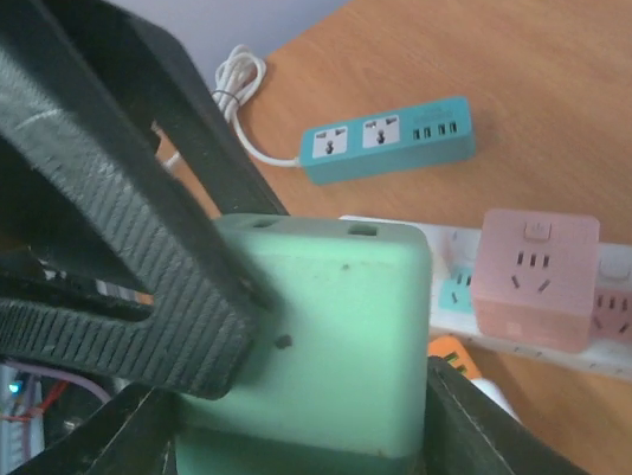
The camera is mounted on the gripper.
[INFO] depth to point [212, 351]: 0.063 m.
[INFO] depth of point [133, 147]: 0.063 m.
[INFO] point [50, 348] vs point [387, 180] nearer: Point [50, 348].
[INFO] farther target (point [491, 113], point [543, 376]): Point [491, 113].
[INFO] Distance (point [491, 113], point [543, 376]): 0.237 m.
[INFO] real distance point [212, 351] to point [133, 147]: 0.030 m.
[INFO] lens-to-point [565, 75] distance: 0.418 m.
